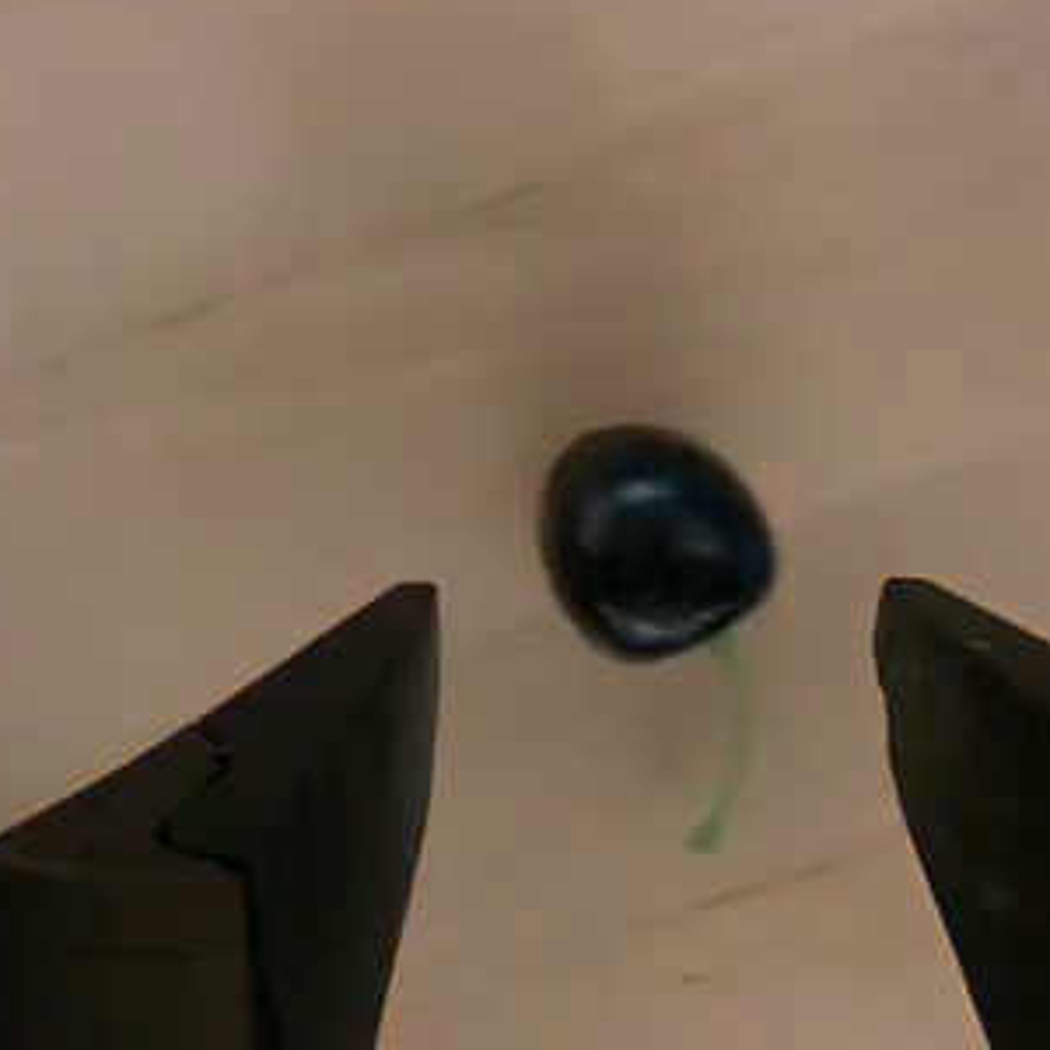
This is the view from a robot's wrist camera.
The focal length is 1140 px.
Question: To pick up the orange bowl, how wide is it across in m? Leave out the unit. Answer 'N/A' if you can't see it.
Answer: N/A

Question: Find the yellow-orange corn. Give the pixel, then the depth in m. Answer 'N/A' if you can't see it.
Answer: N/A

